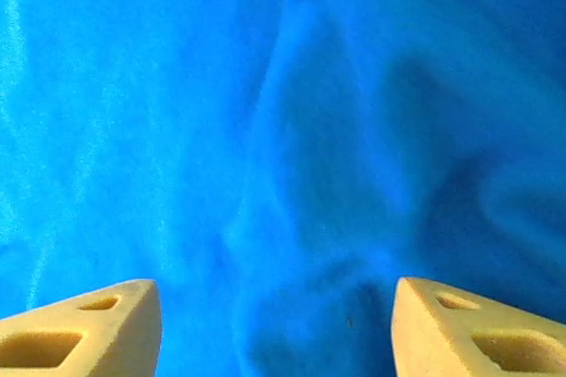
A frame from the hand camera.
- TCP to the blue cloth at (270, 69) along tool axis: 35 mm.
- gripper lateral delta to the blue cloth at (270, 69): Left 2 mm.
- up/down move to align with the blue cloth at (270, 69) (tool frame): Up 33 mm.
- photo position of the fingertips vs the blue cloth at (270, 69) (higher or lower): Lower.
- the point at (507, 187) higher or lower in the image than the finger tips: Higher.
